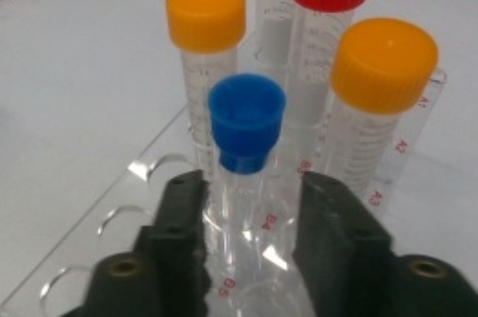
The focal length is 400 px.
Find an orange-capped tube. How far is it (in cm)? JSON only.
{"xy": [385, 59], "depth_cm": 8.2}
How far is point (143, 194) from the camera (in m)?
0.213
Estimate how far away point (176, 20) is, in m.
0.100
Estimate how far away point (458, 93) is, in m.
0.240
